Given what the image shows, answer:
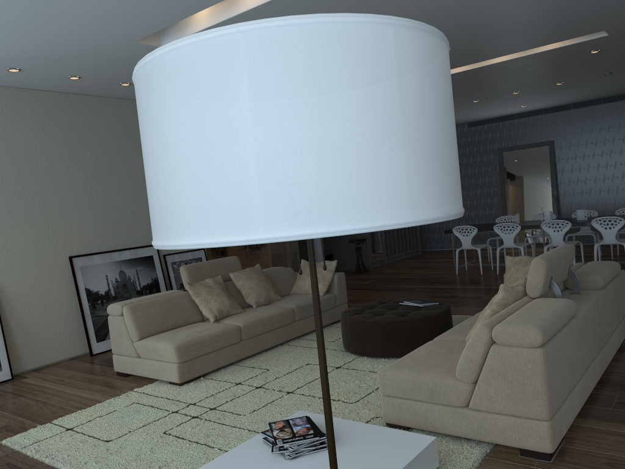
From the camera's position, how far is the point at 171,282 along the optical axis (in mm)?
7088

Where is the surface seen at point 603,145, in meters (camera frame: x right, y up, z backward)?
(5.97, 1.83, -11.11)

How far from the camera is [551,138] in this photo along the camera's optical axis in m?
11.7

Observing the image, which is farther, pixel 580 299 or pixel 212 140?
pixel 580 299

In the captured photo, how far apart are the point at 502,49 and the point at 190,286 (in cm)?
444

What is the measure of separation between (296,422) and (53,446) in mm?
1782

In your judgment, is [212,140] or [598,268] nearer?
[212,140]

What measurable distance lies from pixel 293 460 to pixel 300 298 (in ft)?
11.4

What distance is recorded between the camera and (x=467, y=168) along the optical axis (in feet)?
42.4

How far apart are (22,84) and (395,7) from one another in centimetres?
391

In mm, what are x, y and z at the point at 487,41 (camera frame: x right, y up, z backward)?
(1907, 2100, -5883)

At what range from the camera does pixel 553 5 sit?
4.93m

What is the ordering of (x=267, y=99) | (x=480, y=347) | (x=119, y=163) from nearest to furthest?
(x=267, y=99) < (x=480, y=347) < (x=119, y=163)

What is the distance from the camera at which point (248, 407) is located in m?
3.90

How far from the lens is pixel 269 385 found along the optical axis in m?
4.36

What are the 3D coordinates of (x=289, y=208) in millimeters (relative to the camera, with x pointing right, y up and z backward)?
(-39, 43, -906)

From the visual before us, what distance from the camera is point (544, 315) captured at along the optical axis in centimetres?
292

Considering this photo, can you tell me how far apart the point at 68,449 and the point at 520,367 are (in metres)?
2.82

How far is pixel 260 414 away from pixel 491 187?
1023 cm

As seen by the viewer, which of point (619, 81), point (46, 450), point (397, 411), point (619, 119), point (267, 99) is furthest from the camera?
point (619, 119)

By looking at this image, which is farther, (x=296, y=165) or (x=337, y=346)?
(x=337, y=346)

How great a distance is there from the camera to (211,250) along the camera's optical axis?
10.3 meters

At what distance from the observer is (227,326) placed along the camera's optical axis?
506 cm
